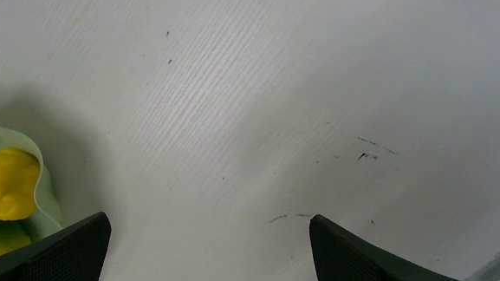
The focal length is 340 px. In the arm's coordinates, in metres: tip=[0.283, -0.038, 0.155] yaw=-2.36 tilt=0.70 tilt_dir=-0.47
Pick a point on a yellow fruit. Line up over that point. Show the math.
Yellow fruit: at (3, 178)
Going straight down, the gripper lands at: (259, 166)
Error right in the picture ≈ -0.216 m
Error up in the picture ≈ -0.013 m
Picture right, in the arm's axes = (cos(yaw), sin(yaw)) = (cos(-2.36), sin(-2.36)) = (-0.710, -0.704)
Picture up, in the arm's axes = (-sin(yaw), cos(yaw)) = (0.704, -0.710)
Move = error right · picture right + error up · picture up = -0.216 · (-0.710, -0.704) + (-0.013) · (0.704, -0.710) = (0.144, 0.161) m
Target = tip + move = (0.283, -0.038) + (0.144, 0.161) = (0.427, 0.123) m
Length of the move = √(0.144² + 0.161²) = 0.216 m
Lined up before the move (within 0.02 m)? 0.216 ≥ 0.02, so no
